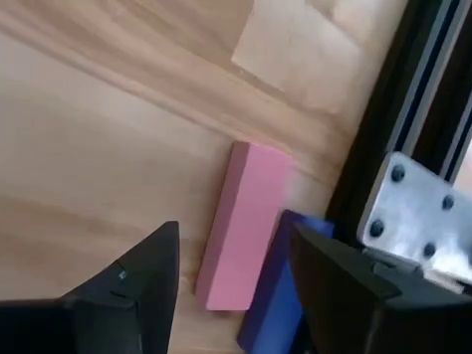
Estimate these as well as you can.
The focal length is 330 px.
How far should the end effector advance along its axis to be level with the blue block at 275,313? Report lengths in cm. Tell me briefly. -> Approximately 3.6 cm.
How far should the end effector advance along its axis to be level with the pink block at 252,194? Report lengths in cm. Tell me briefly. -> Approximately 4.2 cm.
need to line the fingers up with the blue block at 275,313, which way, left or right? Tell me briefly. -> Right, I think.
What left-right shift would put the TCP in line with the pink block at 252,194? Report lengths in cm. Answer in a sentence. -> I'd say 0.8 cm right.
